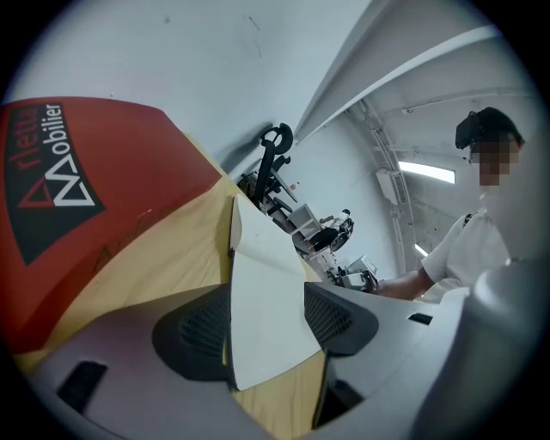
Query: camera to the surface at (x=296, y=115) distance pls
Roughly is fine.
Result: Approximately 87 centimetres
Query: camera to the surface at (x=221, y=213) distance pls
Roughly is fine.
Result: Approximately 19 centimetres
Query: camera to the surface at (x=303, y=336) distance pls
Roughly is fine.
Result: Approximately 16 centimetres
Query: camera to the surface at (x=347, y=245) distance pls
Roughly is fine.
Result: Approximately 392 centimetres
